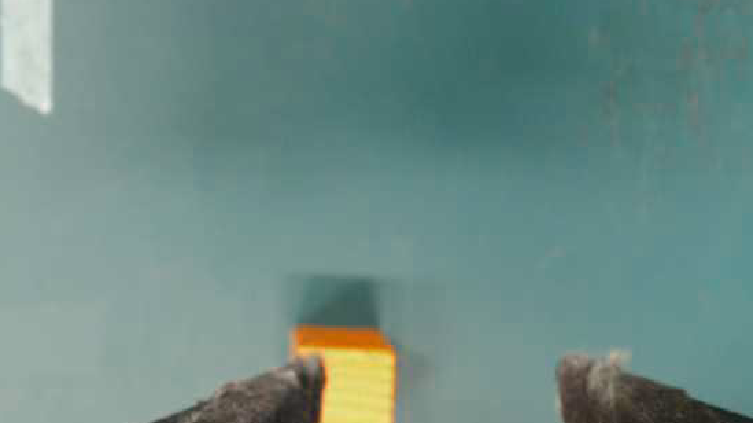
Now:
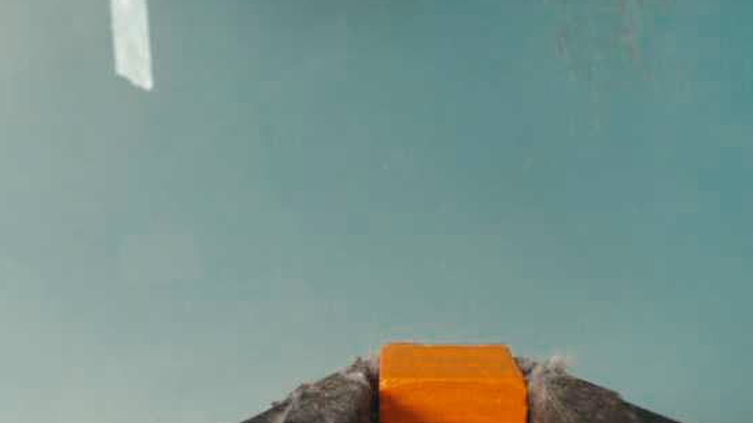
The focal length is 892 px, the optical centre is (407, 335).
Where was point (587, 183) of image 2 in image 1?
[620, 317]
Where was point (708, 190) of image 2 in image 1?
out of view
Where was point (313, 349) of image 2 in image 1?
out of view
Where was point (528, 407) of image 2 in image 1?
moved
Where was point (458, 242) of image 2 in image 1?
[456, 379]
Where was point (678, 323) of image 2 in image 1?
out of view
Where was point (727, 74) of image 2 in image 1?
out of view
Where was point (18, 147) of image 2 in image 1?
out of view
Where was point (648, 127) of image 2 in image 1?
[698, 254]
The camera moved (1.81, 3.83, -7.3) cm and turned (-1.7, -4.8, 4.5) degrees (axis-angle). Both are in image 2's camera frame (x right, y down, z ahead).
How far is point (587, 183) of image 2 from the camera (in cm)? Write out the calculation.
Match in image 1: (620, 317)
Lens distortion: small
Corrected for the turn = (620, 317) rotated by (1.7, 4.8, -4.5) degrees = (698, 270)
Shift in x = 698 - 587 = 111 px
Pixels from centre = 698 - 407 = 291 px
Depth = (focal length · move right - pixels from centre · move ahead) / shift = (892 · 1.81 - 291 · (-7.3)) / 111 = (1614.52 - (-2124.3)) / 111 = 3738.82 / 111 = 33.7 cm
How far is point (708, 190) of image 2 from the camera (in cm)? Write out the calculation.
Match in image 1: out of view, so can't triangulate
Estimated depth ≈ 34.4 cm
